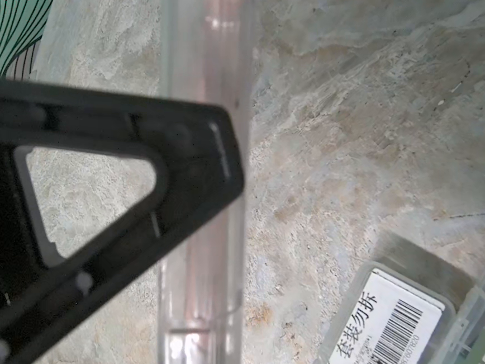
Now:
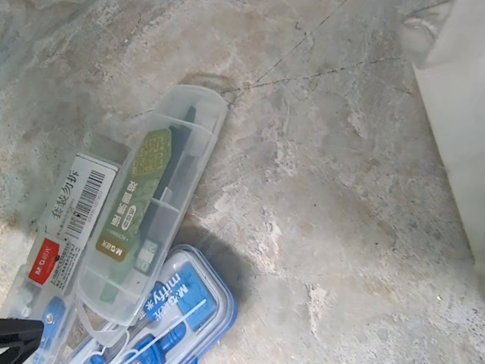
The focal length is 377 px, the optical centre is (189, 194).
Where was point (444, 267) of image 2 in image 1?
out of view
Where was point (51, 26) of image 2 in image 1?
[316, 78]
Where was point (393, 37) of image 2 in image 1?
out of view
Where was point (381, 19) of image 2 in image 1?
out of view
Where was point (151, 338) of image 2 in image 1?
out of view
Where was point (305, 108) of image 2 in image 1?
out of view
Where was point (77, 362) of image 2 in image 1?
out of view
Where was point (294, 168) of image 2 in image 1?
out of view
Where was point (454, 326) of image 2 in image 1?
out of view
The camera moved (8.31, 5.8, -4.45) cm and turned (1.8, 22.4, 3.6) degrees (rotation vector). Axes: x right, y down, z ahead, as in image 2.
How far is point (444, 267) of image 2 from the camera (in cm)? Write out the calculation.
In image 1: out of view, so can't triangulate
Depth by eye ≈ 17.8 cm
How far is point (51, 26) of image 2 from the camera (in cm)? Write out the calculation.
In image 1: (316, 78)
Lens distortion: small, but non-square pixels can throw off triangulation
Depth by eye ≈ 28.0 cm
